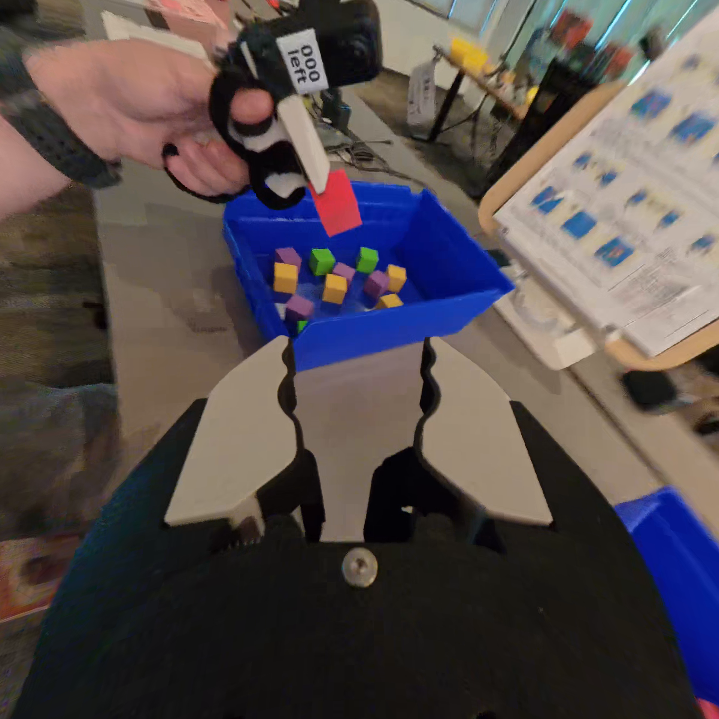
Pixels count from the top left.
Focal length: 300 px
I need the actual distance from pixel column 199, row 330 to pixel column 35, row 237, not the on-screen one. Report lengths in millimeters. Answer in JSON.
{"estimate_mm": 1378}

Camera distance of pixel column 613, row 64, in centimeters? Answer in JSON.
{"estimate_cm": 451.8}

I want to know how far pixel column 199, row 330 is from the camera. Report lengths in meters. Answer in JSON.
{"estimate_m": 0.313}

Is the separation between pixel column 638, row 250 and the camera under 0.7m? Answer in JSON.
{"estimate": true}

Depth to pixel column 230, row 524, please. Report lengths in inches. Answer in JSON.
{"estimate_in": 2.4}

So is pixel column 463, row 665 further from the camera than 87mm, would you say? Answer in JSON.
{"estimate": false}

